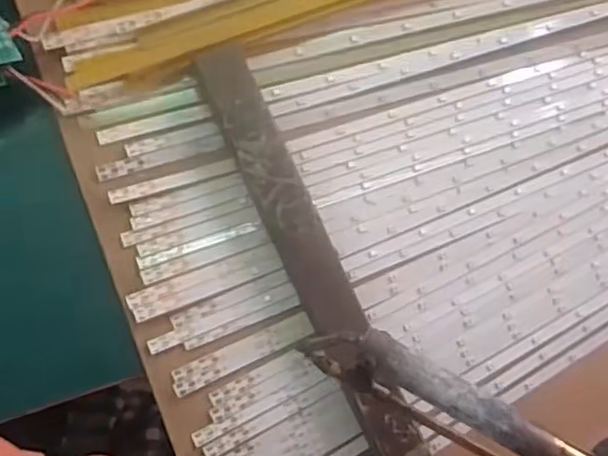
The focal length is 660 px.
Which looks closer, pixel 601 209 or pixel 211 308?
pixel 211 308

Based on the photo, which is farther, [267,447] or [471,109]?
[471,109]

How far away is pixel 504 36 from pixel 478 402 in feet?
0.604

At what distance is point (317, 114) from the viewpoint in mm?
296

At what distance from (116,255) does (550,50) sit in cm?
21.8

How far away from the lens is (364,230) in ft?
0.947

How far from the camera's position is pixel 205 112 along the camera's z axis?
28.8cm

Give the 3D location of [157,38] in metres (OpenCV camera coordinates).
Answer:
(-0.059, -0.076, 0.283)

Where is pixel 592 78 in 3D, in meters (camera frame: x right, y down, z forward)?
(0.138, -0.070, 0.318)

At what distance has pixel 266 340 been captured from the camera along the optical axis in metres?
0.275

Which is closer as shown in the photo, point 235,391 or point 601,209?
point 235,391

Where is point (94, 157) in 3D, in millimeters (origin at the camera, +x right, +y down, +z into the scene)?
(-85, -28, 278)

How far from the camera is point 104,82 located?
278 millimetres

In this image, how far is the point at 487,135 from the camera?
30.4 cm

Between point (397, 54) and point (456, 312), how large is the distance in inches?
4.66

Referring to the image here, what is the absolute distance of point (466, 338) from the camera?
28.7 cm

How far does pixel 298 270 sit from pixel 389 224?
49 millimetres

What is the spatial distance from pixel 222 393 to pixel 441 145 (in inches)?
5.72

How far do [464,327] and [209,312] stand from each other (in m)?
0.111

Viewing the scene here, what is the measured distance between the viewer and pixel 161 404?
0.264 meters

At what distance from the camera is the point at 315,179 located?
0.290 meters
